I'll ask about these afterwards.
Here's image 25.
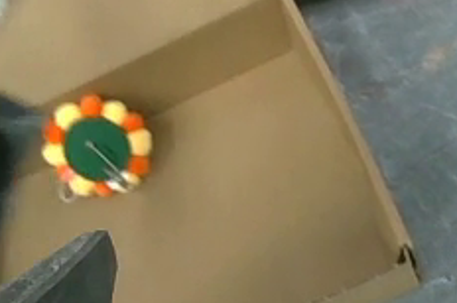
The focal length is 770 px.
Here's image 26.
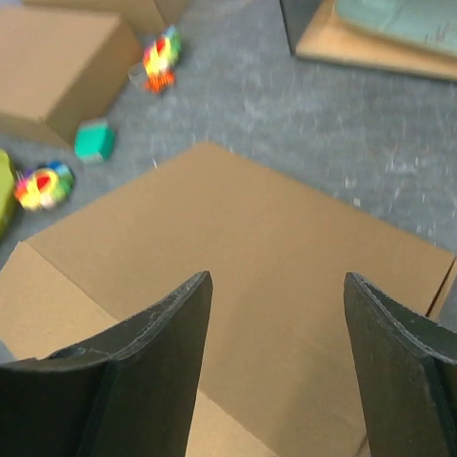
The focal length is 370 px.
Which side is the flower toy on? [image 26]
left
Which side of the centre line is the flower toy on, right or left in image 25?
left
